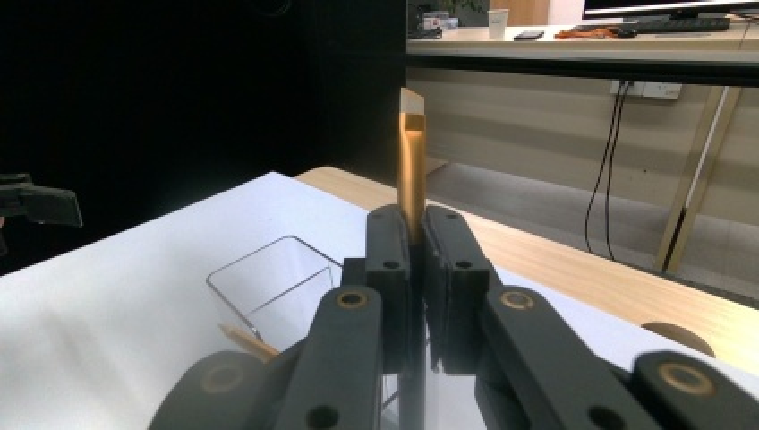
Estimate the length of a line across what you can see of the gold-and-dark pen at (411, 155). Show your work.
Actual size ≈ 3.6 cm
Edge pixels: (411, 92), (411, 244)
Size in pixels = 244 − 92 = 152 px
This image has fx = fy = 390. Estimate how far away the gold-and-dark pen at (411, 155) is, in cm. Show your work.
Distance from the camera = focal length × actual size ÷ size in pixels = 390 × 3.6 ÷ 152 = 9.2 cm
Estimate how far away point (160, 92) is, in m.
0.799
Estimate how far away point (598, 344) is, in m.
0.281
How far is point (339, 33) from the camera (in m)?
1.085
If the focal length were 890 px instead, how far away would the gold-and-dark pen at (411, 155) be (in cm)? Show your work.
Distance from the camera = focal length × actual size ÷ size in pixels = 890 × 3.6 ÷ 152 = 21.1 cm
